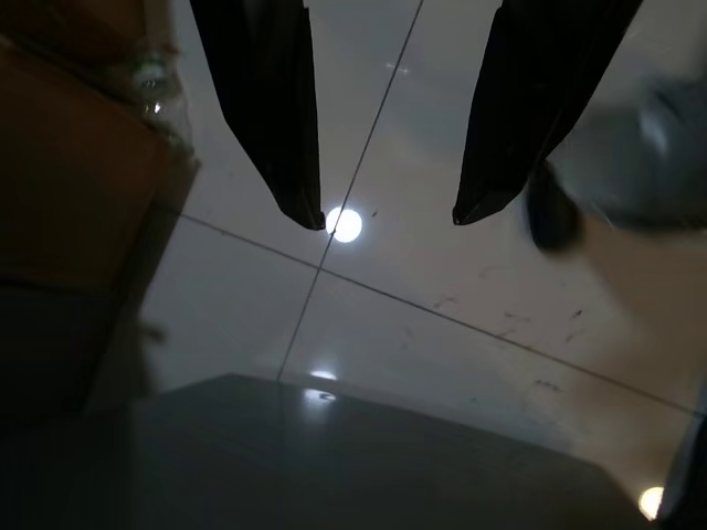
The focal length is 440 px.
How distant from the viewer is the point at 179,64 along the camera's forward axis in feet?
2.435

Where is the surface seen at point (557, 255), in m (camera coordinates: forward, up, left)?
(0.597, 0.028, -0.284)

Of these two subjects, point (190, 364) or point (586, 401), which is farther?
point (190, 364)

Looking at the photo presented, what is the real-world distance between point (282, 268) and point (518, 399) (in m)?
0.400

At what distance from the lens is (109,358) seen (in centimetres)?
77.6

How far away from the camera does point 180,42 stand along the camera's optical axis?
0.752m

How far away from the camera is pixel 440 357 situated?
645mm

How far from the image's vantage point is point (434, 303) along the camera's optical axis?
646mm

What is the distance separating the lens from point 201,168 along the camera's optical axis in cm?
74.4

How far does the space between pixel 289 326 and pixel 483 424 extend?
1.056 ft

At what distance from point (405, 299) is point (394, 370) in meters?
0.107

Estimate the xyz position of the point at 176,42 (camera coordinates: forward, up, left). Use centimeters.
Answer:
(75.4, 40.1, 29.2)

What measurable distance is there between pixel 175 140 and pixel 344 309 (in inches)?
14.47

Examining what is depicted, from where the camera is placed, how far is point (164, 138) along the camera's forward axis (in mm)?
654

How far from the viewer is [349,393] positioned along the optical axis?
0.681 m

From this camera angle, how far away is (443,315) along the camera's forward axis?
0.644 metres

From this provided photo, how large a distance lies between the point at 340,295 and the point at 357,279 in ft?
0.116

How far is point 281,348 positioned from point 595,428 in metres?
0.463

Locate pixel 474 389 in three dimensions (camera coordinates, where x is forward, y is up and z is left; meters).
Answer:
(0.632, -0.161, -0.181)
